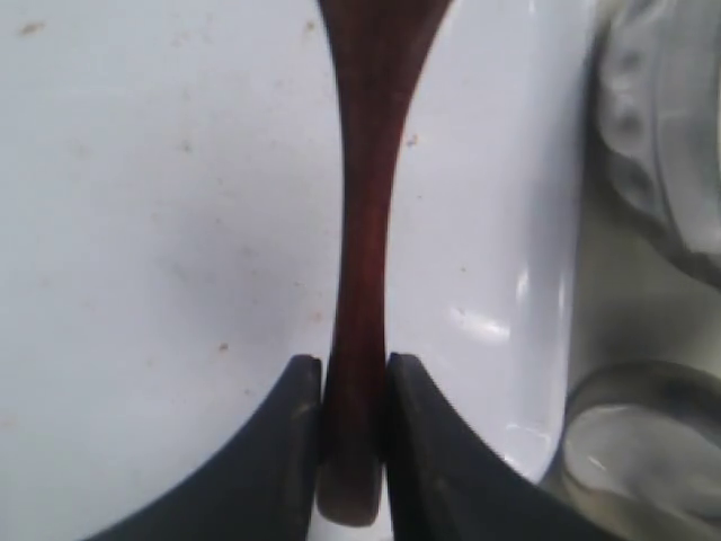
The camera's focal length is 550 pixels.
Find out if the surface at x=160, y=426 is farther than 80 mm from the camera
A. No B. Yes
B. Yes
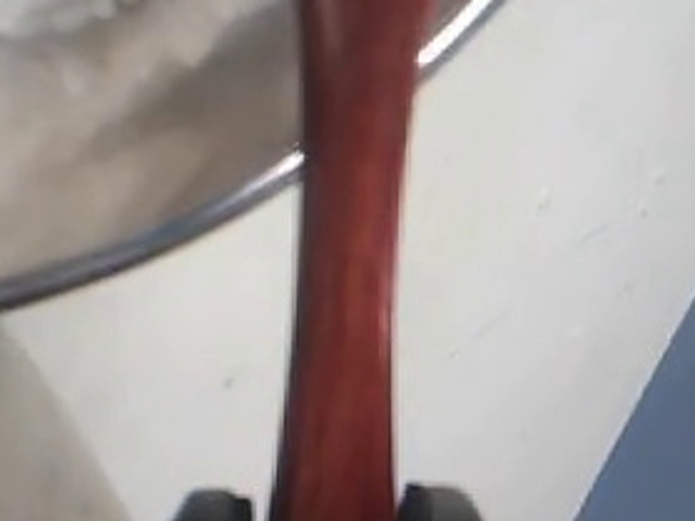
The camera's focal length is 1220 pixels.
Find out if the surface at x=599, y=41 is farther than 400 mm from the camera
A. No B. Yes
A. No
